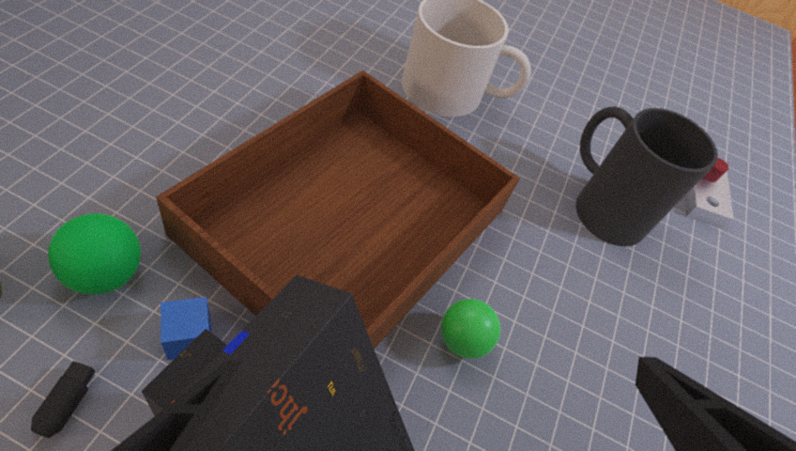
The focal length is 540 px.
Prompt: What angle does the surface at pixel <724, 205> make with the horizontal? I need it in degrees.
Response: Approx. 0 deg

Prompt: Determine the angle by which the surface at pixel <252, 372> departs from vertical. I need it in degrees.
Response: Approx. 61 deg

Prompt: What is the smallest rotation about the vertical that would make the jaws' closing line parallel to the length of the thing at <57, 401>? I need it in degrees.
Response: Approx. 74 deg

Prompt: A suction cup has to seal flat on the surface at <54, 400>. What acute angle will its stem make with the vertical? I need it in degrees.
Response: Approx. 1 deg

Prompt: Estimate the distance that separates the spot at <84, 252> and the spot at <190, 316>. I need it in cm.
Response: Approx. 7.6 cm

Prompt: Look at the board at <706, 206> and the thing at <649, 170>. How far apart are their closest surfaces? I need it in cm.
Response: Approx. 4.8 cm

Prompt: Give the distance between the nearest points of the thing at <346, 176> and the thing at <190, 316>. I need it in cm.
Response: Approx. 2.2 cm

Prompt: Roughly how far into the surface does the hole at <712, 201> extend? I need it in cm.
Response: Approx. 0.5 cm

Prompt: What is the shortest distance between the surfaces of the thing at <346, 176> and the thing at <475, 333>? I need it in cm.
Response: Approx. 2.3 cm

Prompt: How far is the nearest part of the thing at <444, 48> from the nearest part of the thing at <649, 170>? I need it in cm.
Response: Approx. 7.5 cm

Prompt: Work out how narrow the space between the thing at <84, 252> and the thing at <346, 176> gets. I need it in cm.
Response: Approx. 2.3 cm

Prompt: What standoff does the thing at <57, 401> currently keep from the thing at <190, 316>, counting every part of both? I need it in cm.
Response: Approx. 4.2 cm

